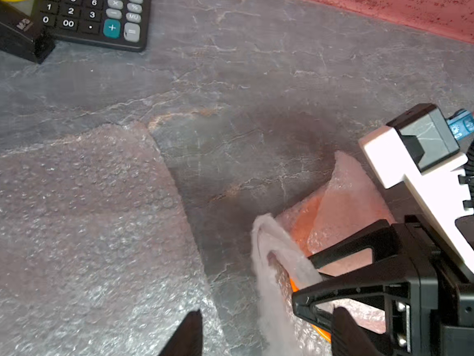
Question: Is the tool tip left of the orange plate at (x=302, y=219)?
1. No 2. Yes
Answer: 2

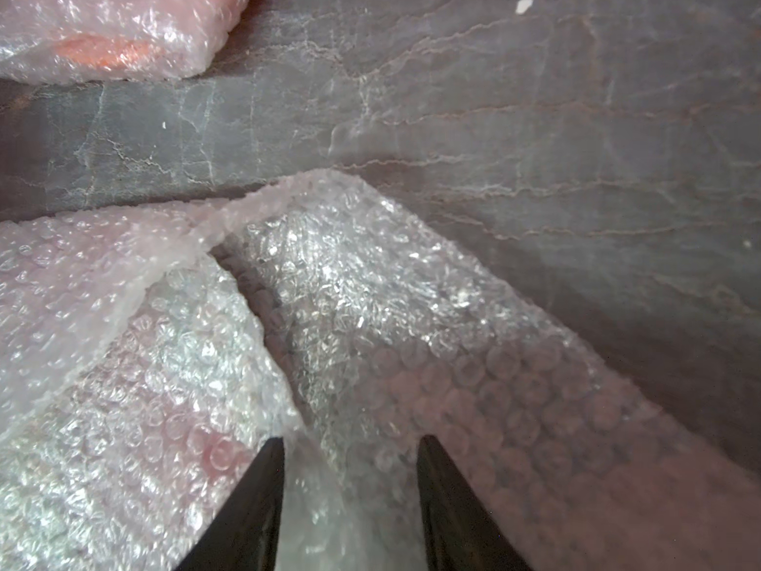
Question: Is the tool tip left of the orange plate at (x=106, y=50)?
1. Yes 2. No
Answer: 2

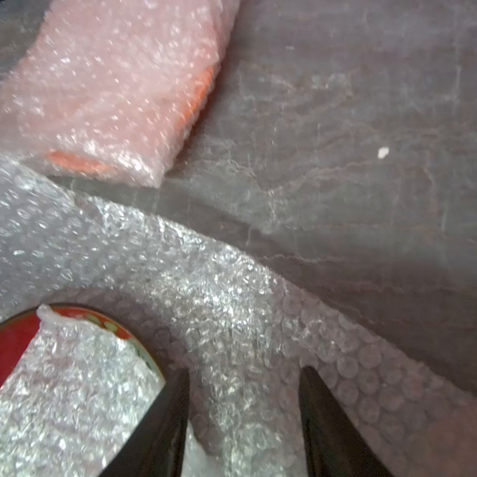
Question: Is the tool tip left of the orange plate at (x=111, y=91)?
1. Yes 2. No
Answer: 2

